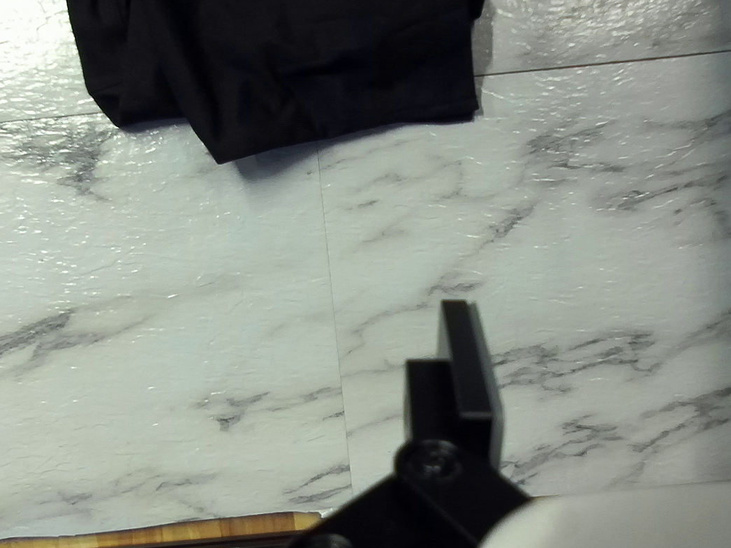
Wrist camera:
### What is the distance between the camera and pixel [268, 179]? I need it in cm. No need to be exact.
Its depth is about 47 cm.

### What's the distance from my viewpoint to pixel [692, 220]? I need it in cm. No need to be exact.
47 cm or so.

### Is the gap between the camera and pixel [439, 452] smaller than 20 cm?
yes

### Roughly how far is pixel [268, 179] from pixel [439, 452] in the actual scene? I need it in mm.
About 378 mm, straight-line.

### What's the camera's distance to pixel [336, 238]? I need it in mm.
It's about 471 mm away.

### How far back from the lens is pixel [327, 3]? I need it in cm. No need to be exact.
44 cm, roughly.

